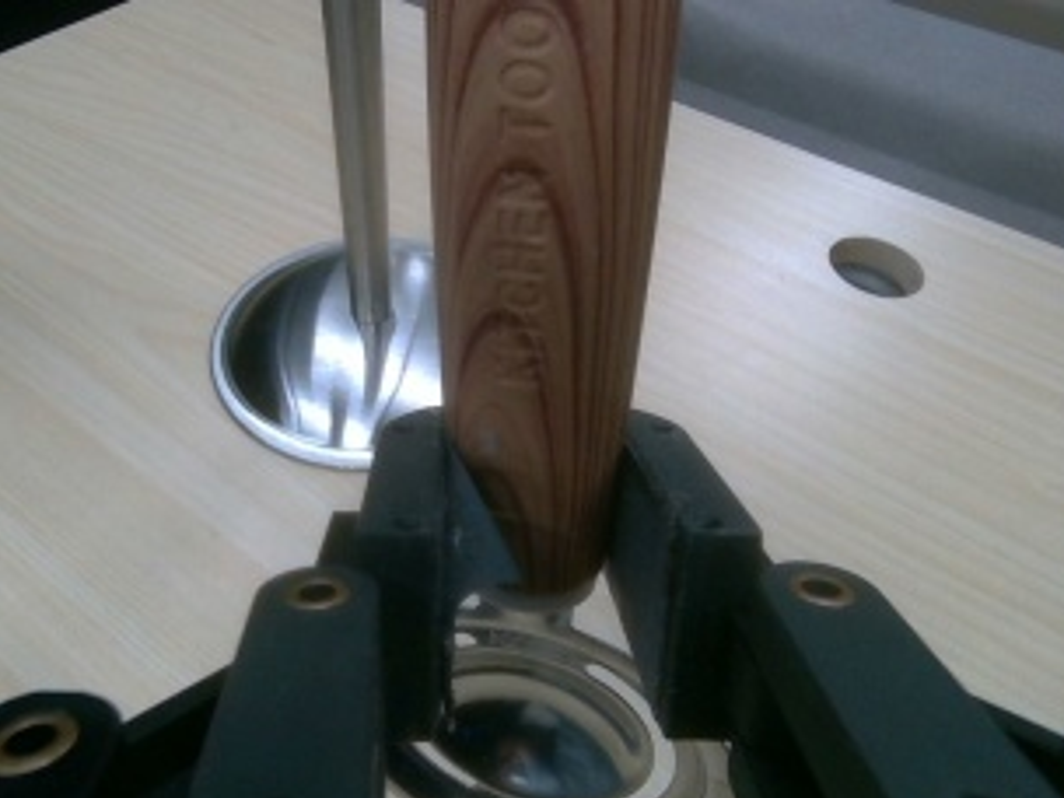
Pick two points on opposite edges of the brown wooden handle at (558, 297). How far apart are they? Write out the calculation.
Actual size ~ 2.3 cm
Edges: (439, 297), (645, 297)
Size in the image = 645 - 439 = 206 px
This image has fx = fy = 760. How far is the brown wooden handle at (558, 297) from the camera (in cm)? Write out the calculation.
Depth = focal length * actual size / size in the image = 760 * 2.3 / 206 = 8.5 cm
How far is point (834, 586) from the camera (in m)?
0.07
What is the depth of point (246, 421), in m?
0.33
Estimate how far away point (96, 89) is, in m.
0.48
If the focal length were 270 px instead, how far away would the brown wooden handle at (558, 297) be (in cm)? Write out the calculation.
Depth = focal length * actual size / size in the image = 270 * 2.3 / 206 = 3.0 cm
